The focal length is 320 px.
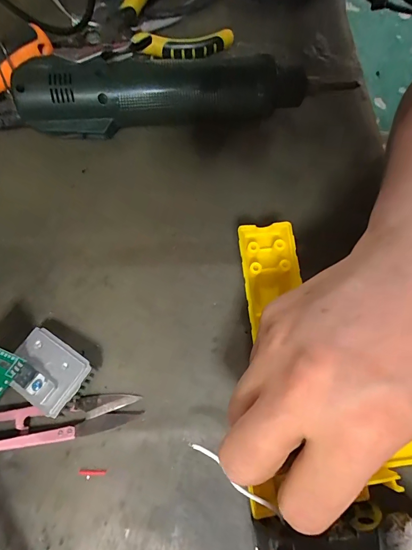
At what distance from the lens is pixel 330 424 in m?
0.103

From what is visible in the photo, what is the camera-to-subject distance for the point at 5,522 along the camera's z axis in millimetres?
168

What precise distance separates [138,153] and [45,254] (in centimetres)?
10.2

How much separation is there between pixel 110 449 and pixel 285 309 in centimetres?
12.9

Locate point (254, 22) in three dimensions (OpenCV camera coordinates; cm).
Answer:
(4.8, -25.0, 32.0)

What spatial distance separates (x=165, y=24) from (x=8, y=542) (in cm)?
38.6

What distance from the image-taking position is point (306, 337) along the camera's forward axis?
116 millimetres

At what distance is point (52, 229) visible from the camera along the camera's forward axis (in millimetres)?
224

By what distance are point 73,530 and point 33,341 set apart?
0.331 ft

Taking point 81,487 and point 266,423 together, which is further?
point 81,487

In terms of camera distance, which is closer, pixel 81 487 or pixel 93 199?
pixel 81 487

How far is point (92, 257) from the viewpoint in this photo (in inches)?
8.61

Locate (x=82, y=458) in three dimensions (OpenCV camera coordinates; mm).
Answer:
(-69, 102, 179)

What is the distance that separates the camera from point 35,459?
0.588ft

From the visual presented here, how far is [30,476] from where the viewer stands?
176 mm

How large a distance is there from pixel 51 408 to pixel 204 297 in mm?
106

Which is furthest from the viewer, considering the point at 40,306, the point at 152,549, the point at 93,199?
the point at 93,199

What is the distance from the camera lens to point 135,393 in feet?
0.626

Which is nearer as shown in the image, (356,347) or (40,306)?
(356,347)

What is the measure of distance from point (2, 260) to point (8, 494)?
13.7 cm

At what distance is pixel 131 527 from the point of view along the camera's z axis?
169 mm

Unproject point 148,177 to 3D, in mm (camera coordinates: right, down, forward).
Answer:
(-43, -74, 244)

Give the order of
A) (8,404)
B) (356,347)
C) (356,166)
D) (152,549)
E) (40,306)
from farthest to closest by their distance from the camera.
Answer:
(356,166)
(40,306)
(8,404)
(152,549)
(356,347)
